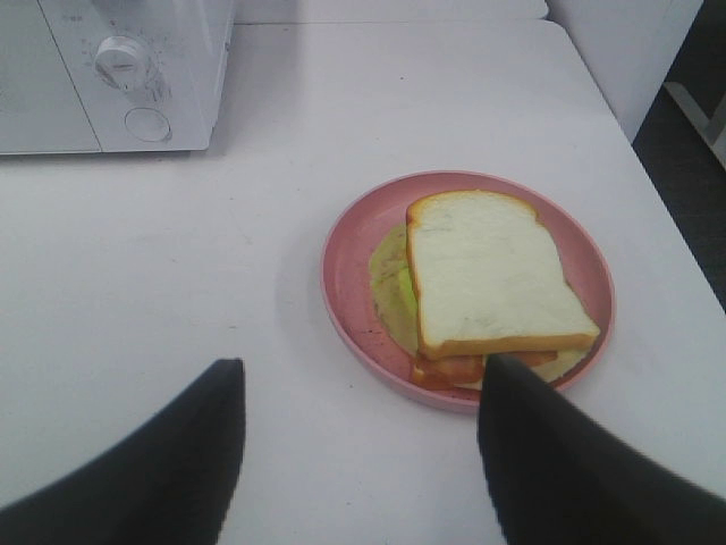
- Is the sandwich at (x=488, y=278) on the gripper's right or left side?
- right
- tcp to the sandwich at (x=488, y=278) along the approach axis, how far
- 9 inches
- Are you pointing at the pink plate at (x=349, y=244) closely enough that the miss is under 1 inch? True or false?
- false
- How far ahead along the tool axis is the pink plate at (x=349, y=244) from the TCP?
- 12 inches
